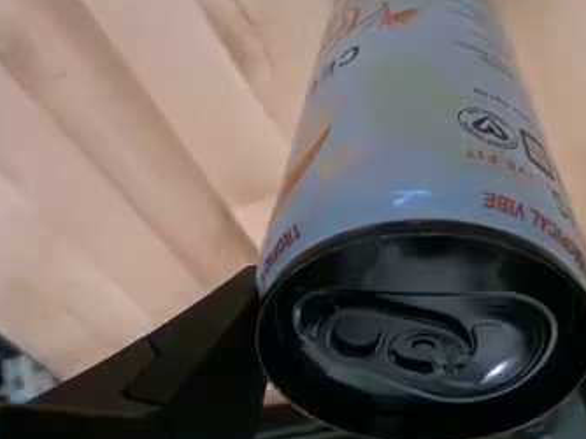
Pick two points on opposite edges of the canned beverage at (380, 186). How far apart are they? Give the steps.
Actual size ≈ 4.7 cm
Opposite edges: (281, 186), (562, 186)
Apparent size = 562 - 281 = 281 px
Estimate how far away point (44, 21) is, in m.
0.22
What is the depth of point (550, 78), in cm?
22.6
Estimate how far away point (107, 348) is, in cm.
35.6
